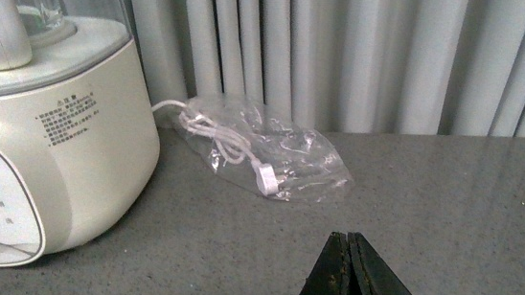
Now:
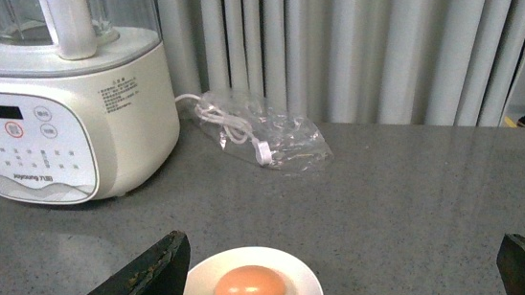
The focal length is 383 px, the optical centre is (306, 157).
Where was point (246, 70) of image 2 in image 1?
[242, 71]
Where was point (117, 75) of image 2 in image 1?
[64, 91]
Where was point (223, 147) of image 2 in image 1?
[216, 168]
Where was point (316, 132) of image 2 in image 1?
[332, 153]
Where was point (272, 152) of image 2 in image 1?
[279, 181]
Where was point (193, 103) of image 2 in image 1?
[176, 111]
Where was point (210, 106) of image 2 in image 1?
[198, 115]
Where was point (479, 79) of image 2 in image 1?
[523, 83]
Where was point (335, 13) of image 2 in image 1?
[353, 1]
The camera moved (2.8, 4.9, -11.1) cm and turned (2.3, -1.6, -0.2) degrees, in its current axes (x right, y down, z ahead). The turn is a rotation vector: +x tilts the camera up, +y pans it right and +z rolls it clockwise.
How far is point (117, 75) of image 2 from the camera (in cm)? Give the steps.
In image 1: (64, 91)
Lens distortion: small
Without the rotation = (64, 91) rotated by (-2.3, 1.6, 0.2) degrees = (80, 107)
Parallax in x = 80 - 117 = -37 px
Pixels from centre = 80 - 306 = -226 px
Depth = (focal length · move right - pixels from centre · move ahead) / parallax = (383 · 2.8 - (-226) · (-11.1)) / (-37) = (1072.4 - 2508.6) / (-37) = -1436.2 / (-37) = 38.8 cm
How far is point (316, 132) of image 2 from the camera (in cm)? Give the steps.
In image 1: (332, 153)
Lens distortion: small
Without the rotation = (332, 153) rotated by (-2.3, 1.6, 0.2) degrees = (343, 168)
Parallax in y = 168 - 132 = 36 px
Pixels from centre = 168 - 157 = 11 px
Depth = (focal length · move down - pixels from centre · move ahead) / parallax = (383 · 4.9 - 11 · (-11.1)) / 36 = (1876.7 - (-122.1)) / 36 = 1998.8 / 36 = 55.5 cm
